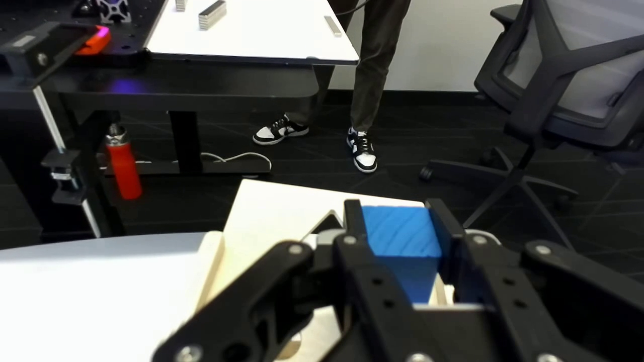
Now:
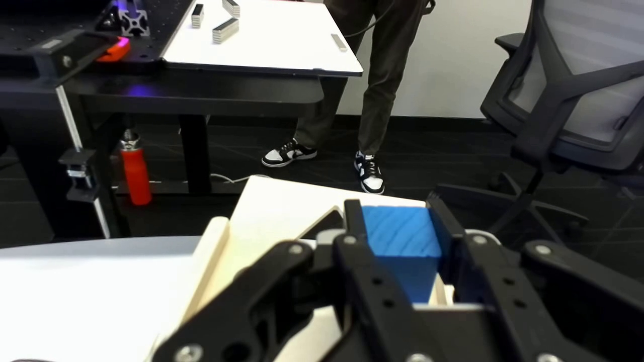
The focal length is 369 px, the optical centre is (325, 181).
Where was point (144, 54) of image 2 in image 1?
[126, 44]
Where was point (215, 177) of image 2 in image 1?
[205, 156]
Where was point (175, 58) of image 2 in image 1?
[160, 48]
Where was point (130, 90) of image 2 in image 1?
[113, 86]
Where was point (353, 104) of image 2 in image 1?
[345, 80]
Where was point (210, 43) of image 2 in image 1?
[196, 29]
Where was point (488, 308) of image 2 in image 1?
on the gripper
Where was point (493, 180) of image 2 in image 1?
[485, 155]
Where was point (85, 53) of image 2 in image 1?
[62, 48]
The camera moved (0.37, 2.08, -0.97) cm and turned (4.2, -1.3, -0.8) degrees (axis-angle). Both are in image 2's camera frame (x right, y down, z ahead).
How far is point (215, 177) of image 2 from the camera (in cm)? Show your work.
Match in image 1: (205, 156)
Lens distortion: small
Without the rotation = (205, 156) rotated by (-4.2, 1.3, 0.8) degrees = (215, 182)
Parallax in y = 182 - 177 = 5 px, too small to triangulate
Depth: about 161.1 cm
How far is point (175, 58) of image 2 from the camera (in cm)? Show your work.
Match in image 1: (160, 48)
Lens distortion: small
Without the rotation = (160, 48) rotated by (-4.2, 1.3, 0.8) degrees = (175, 77)
Parallax in y = 77 - 58 = 19 px
Pixels from centre = 77 - 181 = -104 px
Depth = (focal length * move down - pixels from centre * move ahead) / parallax = (369 * 2.08 - (-104) * (-0.97)) / 19 = (767.52 - 100.88) / 19 = 666.64 / 19 = 35.1 cm
